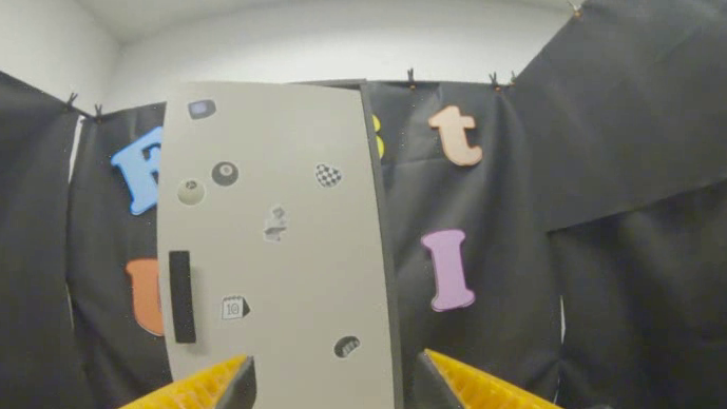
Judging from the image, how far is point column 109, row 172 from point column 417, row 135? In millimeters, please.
~1117 mm
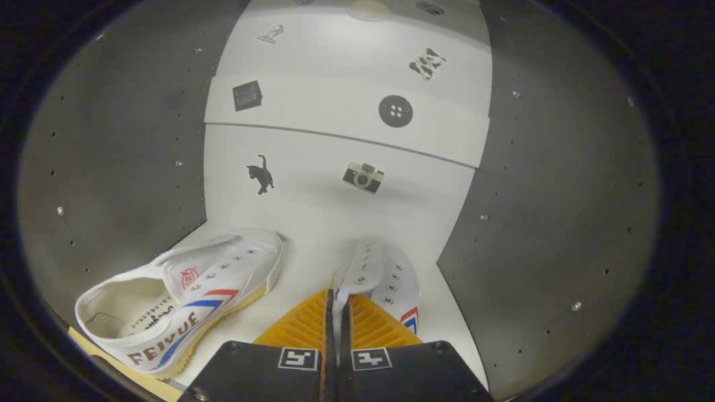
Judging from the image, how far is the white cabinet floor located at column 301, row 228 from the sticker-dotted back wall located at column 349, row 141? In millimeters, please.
~131 mm
